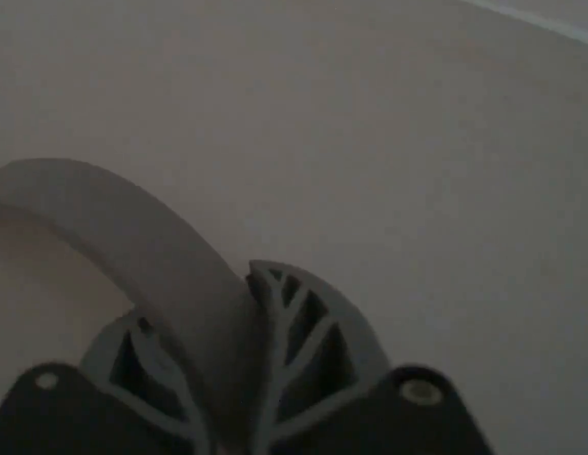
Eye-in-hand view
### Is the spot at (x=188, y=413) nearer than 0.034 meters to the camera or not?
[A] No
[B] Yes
[A]

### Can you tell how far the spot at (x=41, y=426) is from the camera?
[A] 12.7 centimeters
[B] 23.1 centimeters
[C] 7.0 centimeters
[C]

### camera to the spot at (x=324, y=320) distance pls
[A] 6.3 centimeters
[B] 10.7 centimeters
[B]

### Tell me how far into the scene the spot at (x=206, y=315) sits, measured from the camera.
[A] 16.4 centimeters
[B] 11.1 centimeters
[B]

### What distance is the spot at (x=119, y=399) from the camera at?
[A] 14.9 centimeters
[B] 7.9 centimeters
[B]

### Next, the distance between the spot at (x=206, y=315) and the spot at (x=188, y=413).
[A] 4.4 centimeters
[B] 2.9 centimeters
[B]

